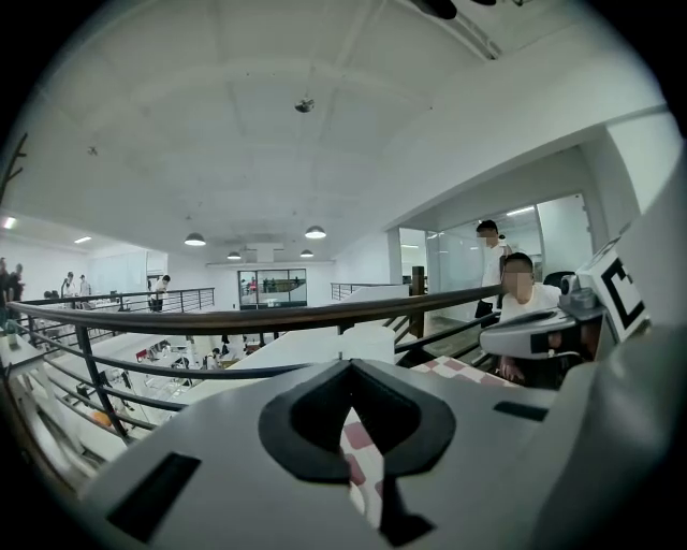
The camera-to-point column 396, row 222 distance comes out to 9.4 feet.
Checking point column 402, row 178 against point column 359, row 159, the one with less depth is point column 402, row 178.
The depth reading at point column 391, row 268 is 11.3 feet.
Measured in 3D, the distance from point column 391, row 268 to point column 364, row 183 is 6.9 feet.
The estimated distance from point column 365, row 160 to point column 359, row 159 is 0.4 feet.
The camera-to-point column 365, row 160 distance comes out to 9.3 feet.
